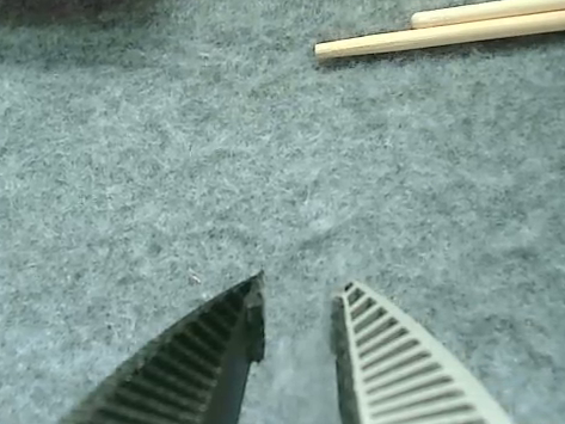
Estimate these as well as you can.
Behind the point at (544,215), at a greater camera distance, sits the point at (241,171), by 2.2 cm.
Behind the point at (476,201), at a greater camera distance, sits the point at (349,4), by 2.3 cm.
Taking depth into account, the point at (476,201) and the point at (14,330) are 14.5 cm apart.
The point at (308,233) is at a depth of 15.8 cm.
